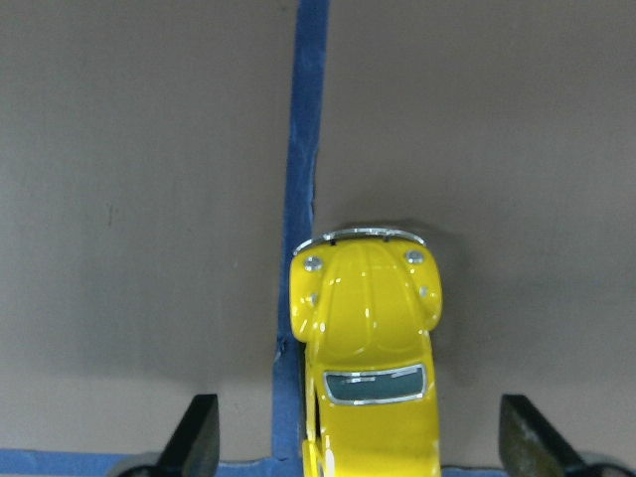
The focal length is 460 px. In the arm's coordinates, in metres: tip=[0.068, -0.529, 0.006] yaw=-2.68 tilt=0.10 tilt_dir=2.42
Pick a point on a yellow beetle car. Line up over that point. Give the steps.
Yellow beetle car: pixel (365, 287)
Going straight down, the gripper lands at: (356, 405)
Offset right in the picture ≈ 0.000 m
Offset up in the picture ≈ 0.048 m
Picture right, in the arm's axes = (cos(yaw), sin(yaw)) = (cos(-2.68), sin(-2.68)) = (-0.895, -0.445)
Picture up, in the arm's axes = (-sin(yaw), cos(yaw)) = (0.445, -0.895)
Move = offset right × picture right + offset up × picture up = 0.000 × (-0.895, -0.445) + 0.048 × (0.445, -0.895) = (0.021, -0.043) m
Goal = tip + move = (0.068, -0.529) + (0.021, -0.043) = (0.089, -0.572) m
Length of the move = √(0.021² + (-0.043)²) = 0.048 m
Lined up to begin with (within 0.02 m)? 0.048 ≥ 0.02, so no
